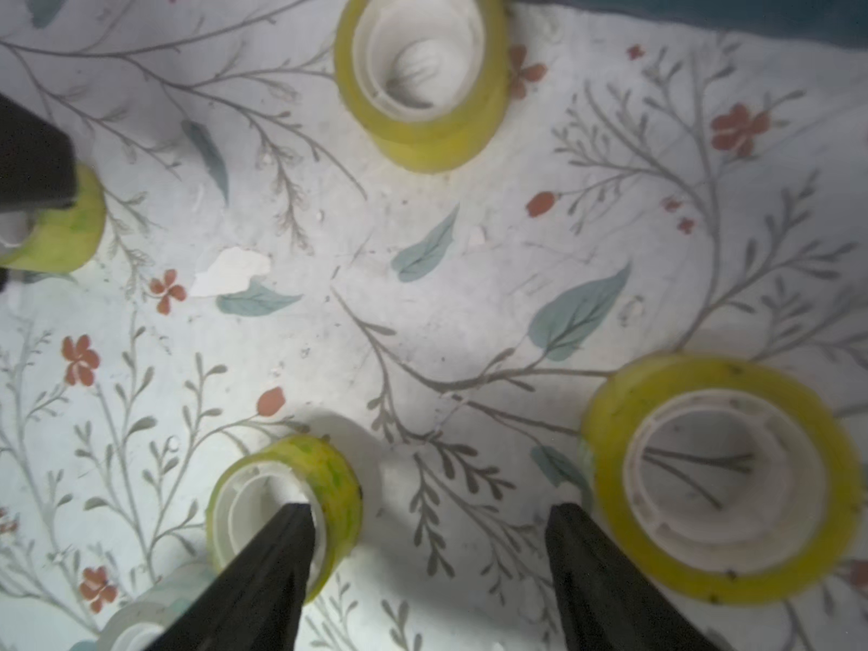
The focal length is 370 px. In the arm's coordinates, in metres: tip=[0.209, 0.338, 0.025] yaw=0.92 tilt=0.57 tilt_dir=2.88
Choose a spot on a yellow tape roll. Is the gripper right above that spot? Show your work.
Yellow tape roll: pixel (656, 381)
Where the gripper would land: (440, 507)
Offset right in the picture ~ 0.052 m
Offset up in the picture ~ 0.037 m
Picture right, in the arm's axes = (cos(yaw), sin(yaw)) = (cos(0.92), sin(0.92)) = (0.606, 0.796)
Picture up, in the arm's axes = (-sin(yaw), cos(yaw)) = (-0.796, 0.606)
Move = offset right * picture right + offset up * picture up = 0.052 * (0.606, 0.796) + 0.037 * (-0.796, 0.606) = (0.002, 0.064) m
Goal = tip + move = (0.209, 0.338) + (0.002, 0.064) = (0.211, 0.402) m
Distance to move = sqrt(0.002**2 + 0.064**2) = 0.064 m
Lined up (within 0.02 m)? 0.064 >= 0.02, so no
